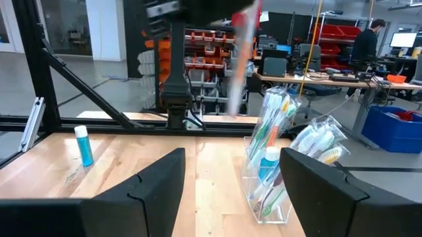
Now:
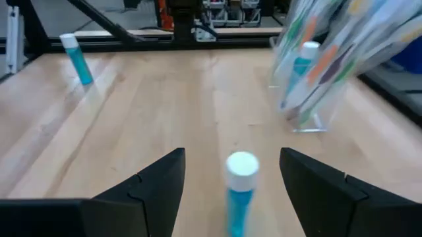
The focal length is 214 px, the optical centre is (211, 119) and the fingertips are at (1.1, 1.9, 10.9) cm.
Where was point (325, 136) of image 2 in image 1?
[285, 228]
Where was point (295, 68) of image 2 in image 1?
[260, 167]
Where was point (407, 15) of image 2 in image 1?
[325, 147]
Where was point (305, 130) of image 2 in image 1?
[268, 222]
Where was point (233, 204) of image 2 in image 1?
out of view
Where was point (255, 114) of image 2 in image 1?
[229, 204]
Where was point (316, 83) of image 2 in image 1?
[271, 186]
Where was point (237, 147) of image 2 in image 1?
[211, 236]
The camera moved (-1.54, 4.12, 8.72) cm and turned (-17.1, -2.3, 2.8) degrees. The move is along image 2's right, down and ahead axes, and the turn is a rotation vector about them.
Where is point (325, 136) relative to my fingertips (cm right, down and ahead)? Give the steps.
Match in image 1: (285, 228)
Lens distortion: small
Corrected for the turn = (285, 228) rotated by (17.1, 2.3, -2.8) degrees = (291, 154)
Shift in x = 291 - 325 = -34 px
Pixels from centre = 291 - 211 = 80 px
Depth = (focal length * move right - pixels from centre * move ahead) / shift = (214 * (-1.54) - 80 * 8.72) / (-34) = (-329.56 - 697.6) / (-34) = -1027.16 / (-34) = 30.2 cm
Right of the camera = (x - centre x) * depth / focal length = (325 - 211) * 30.2 / 214 = 16.1 cm
Down from the camera = (y - centre y) * depth / focal length = (136 - 119) * 30.2 / 214 = 2.4 cm
From the fingertips = (right, down, depth) - fingertips = (16.1, 2.4, 30.2) - (1.1, 1.9, 10.9) = (15.0, 0.5, 19.3) cm
Between the fingers? no
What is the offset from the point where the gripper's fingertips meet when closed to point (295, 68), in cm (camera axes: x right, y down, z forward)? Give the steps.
Match in image 1: (260, 167)
Lens distortion: small
Corrected for the turn = (260, 167) rotated by (17.1, 2.3, -2.8) degrees = (269, 100)
Shift in y = 100 - 68 = 32 px
Pixels from centre = 100 - 119 = -19 px
Depth = (focal length * move down - pixels from centre * move ahead) / shift = (214 * 4.12 - (-19) * 8.72) / 32 = (881.68 - (-165.68)) / 32 = 1047.36 / 32 = 32.7 cm
Right of the camera ~ 12.9 cm
Down from the camera ~ -8.0 cm
From the fingertips = (right, down, depth) - fingertips = (12.9, -8.0, 32.7) - (1.1, 1.9, 10.9) = (11.8, -9.9, 21.8) cm
Between the fingers? no
